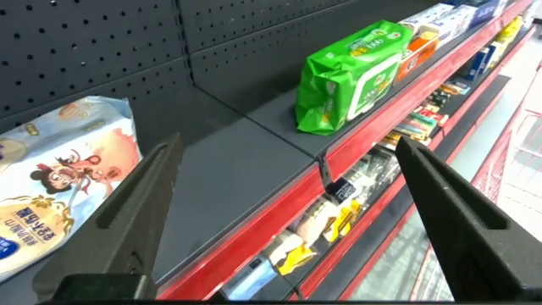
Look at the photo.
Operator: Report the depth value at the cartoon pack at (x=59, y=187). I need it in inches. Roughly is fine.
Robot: Looks like 10 inches.
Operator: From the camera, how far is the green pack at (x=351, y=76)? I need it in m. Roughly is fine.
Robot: Estimated at 0.34 meters.
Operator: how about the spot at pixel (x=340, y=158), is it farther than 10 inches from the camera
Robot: Yes.
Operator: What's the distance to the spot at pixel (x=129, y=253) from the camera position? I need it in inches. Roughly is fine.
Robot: I'd say 3 inches.
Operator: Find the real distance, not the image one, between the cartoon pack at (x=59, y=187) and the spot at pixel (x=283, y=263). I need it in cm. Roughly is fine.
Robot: Approximately 55 centimeters.
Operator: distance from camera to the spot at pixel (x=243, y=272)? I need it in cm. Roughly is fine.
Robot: It's roughly 64 centimeters from the lens.
